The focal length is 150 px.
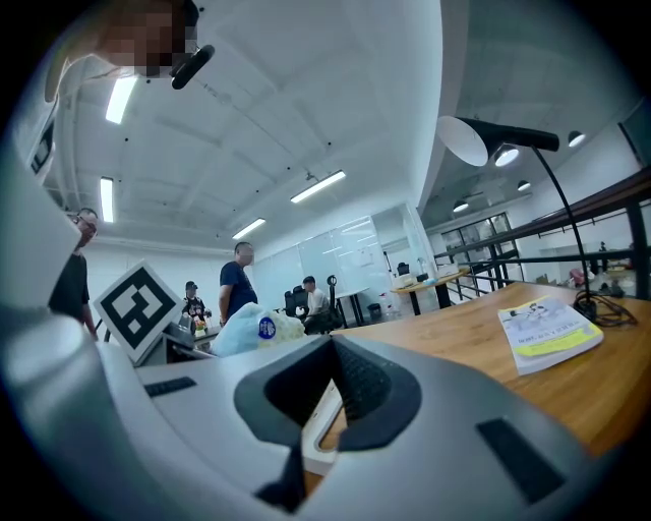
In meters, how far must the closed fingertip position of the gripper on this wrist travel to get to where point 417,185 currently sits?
3.311

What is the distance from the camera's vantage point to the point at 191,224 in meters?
3.848

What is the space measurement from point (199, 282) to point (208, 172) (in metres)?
3.173

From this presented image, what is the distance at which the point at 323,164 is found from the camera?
3.119 metres

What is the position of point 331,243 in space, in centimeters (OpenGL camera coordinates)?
(8.3, 41.9, -408.1)

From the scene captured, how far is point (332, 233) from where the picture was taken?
13.357ft

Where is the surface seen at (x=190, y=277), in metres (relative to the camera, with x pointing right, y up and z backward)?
(-4.083, -0.533, -3.668)

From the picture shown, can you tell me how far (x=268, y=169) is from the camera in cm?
311.3

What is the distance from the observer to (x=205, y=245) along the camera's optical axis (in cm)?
398.2

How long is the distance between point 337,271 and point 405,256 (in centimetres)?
330.8

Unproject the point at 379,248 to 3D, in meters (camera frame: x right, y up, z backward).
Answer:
(1.235, 0.252, -3.546)

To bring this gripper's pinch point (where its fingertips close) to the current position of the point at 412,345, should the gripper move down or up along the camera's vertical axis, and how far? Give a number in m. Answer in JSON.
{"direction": "down", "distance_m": 0.224}

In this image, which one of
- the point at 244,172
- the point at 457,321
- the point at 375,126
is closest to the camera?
the point at 457,321

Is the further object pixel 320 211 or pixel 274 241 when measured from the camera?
pixel 274 241

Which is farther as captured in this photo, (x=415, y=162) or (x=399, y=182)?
(x=399, y=182)

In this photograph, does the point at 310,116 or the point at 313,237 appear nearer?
the point at 310,116

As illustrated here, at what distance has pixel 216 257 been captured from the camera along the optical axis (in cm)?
457.9

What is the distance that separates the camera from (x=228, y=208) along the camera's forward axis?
13.099 feet

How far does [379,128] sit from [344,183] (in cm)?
162.9

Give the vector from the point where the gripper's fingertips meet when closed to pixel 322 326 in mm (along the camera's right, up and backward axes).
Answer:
(-77, -1061, -2337)

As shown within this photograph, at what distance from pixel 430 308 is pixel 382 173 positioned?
3.321 m

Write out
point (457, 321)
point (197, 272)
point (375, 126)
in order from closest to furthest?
point (457, 321), point (375, 126), point (197, 272)

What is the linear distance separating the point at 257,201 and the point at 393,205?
137.99 inches

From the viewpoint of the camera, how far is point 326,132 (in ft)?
8.287

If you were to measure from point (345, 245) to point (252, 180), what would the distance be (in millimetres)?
2839

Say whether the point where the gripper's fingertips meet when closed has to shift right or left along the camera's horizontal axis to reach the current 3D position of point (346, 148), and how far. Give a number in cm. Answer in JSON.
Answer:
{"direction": "right", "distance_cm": 38.4}

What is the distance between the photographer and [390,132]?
7.947 ft
